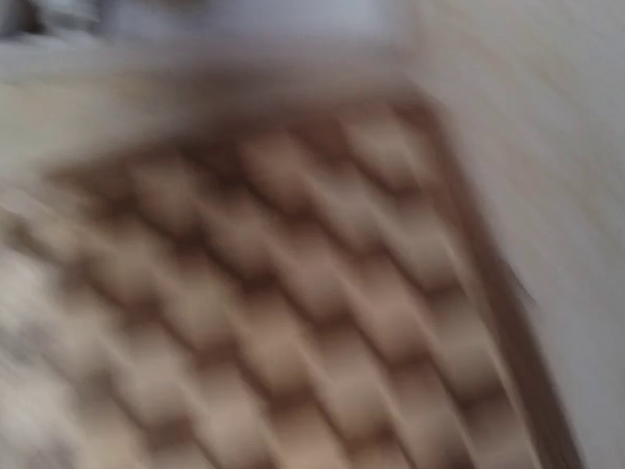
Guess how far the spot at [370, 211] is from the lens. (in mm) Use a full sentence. The camera sees the spot at [370, 211] at a depth of 281mm.
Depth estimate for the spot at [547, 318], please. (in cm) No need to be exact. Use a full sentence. Measured from the camera, the spot at [547, 318] is 30cm away.
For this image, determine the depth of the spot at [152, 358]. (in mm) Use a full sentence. The camera sees the spot at [152, 358] at a depth of 240mm.
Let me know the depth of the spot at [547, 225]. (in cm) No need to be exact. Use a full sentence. Seen from the camera, the spot at [547, 225] lies at a depth of 32cm.
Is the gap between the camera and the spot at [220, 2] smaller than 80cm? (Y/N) Y
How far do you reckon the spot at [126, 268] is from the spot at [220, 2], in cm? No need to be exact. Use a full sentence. The distance from the spot at [126, 268] to the spot at [220, 2] is 21cm.
